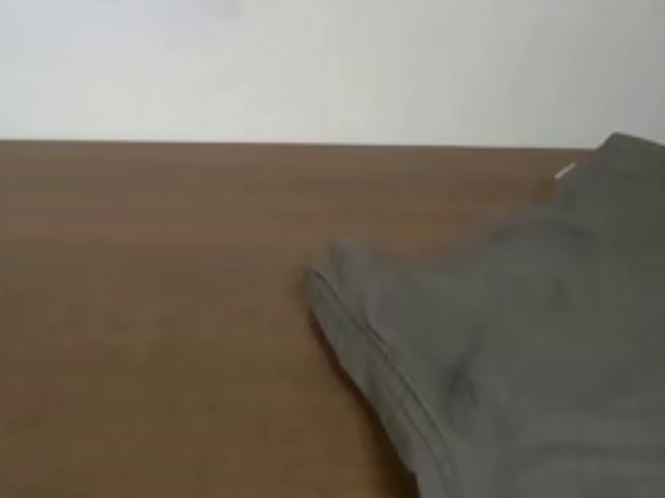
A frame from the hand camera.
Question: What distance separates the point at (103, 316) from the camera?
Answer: 44.0 cm.

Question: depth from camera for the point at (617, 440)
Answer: 36.7 cm.

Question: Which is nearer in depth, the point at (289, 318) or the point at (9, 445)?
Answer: The point at (9, 445).

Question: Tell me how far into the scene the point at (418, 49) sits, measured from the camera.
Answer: 59.7 cm.

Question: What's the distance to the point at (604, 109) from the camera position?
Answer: 61.7 cm.

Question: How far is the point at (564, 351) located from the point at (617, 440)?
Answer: 5.9 cm.

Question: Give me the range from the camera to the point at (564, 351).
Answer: 41.6 cm.

